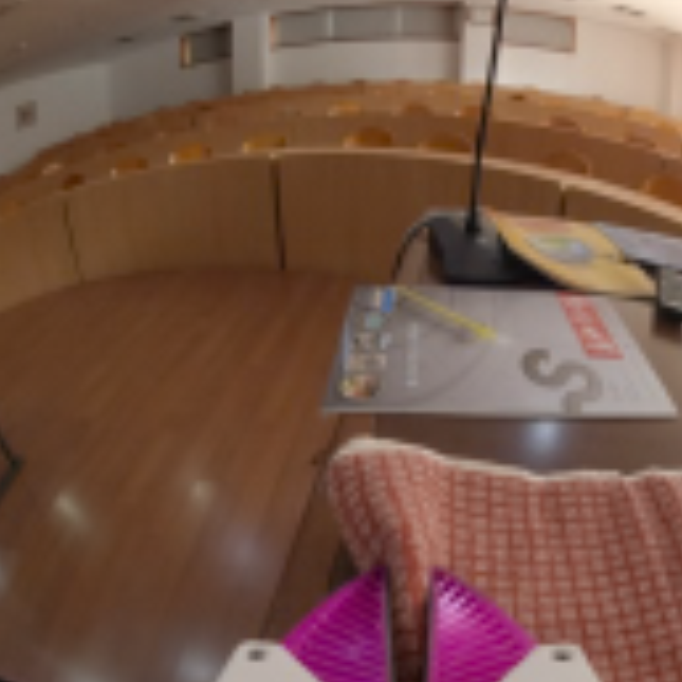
straight-line distance the surface at (415, 192) to the surface at (261, 235) = 1.06 m
z offset the surface at (557, 208) from the surface at (161, 526) = 0.42 m
more distant of the surface at (166, 124) / the surface at (161, 245) = the surface at (166, 124)
the surface at (240, 214) depth estimate = 2.89 m
nearer to lens (the surface at (261, 235) / the surface at (415, 192)) = the surface at (415, 192)
3D distance between the surface at (161, 245) and the surface at (166, 124) = 2.79 m
